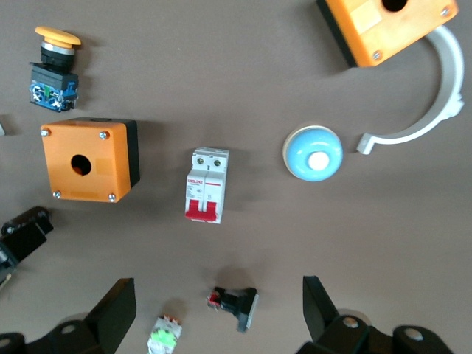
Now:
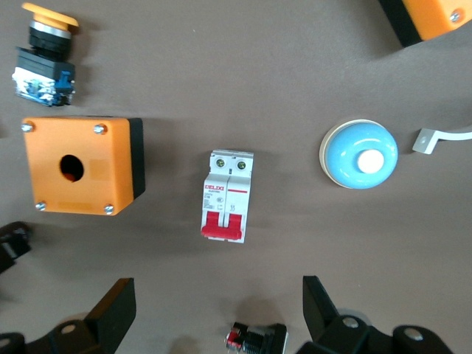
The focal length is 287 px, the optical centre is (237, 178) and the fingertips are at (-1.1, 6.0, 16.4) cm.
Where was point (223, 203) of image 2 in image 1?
[202, 193]
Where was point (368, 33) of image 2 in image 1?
[321, 55]
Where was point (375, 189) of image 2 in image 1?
[327, 181]
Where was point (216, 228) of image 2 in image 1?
[197, 213]
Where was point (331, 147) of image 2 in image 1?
[291, 147]
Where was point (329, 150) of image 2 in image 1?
[289, 149]
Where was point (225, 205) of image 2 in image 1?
[203, 195]
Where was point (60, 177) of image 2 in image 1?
[71, 172]
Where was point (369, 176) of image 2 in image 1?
[317, 172]
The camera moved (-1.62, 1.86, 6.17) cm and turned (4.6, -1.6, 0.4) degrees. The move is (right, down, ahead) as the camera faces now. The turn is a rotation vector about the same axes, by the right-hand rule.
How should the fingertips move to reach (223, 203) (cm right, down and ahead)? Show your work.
Same point in image 1: (202, 193)
Lens distortion: small
Without the rotation = (202, 193) rotated by (-4.6, 1.6, -0.4) degrees = (210, 216)
Parallax in x = 210 - 223 = -13 px
Pixels from centre = 210 - 237 = -27 px
Depth = (focal length * move right - pixels from centre * move ahead) / parallax = (287 * (-1.62) - (-27) * 6.17) / (-13) = (-464.94 - (-166.59)) / (-13) = -298.35 / (-13) = 23.0 cm
Right of the camera = (x - centre x) * depth / focal length = (223 - 237) * 23.0 / 287 = -1.1 cm
Down from the camera = (y - centre y) * depth / focal length = (203 - 178) * 23.0 / 287 = 2.0 cm
From the fingertips = (right, down, depth) - fingertips = (-1.1, 2.0, 23.0) - (-1.1, 6.0, 16.4) = (0.0, -4.0, 6.6) cm
Would the fingertips close on that exact spot? no
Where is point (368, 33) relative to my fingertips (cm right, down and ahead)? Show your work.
Same point in image 1: (321, 55)
Lens distortion: small
Without the rotation = (321, 55) rotated by (-4.6, 1.6, -0.4) degrees = (326, 80)
Parallax in y = 80 - 33 = 47 px
Pixels from centre = 80 - 178 = -98 px
Depth = (focal length * move down - pixels from centre * move ahead) / parallax = (287 * 1.86 - (-98) * 6.17) / 47 = (533.82 - (-604.66)) / 47 = 1138.48 / 47 = 24.2 cm
Right of the camera ≈ 11.2 cm
Down from the camera ≈ -12.3 cm
From the fingertips = (right, down, depth) - fingertips = (11.2, -12.3, 24.2) - (-1.1, 6.0, 16.4) = (12.3, -18.3, 7.8) cm
Would the fingertips close on that exact spot? no
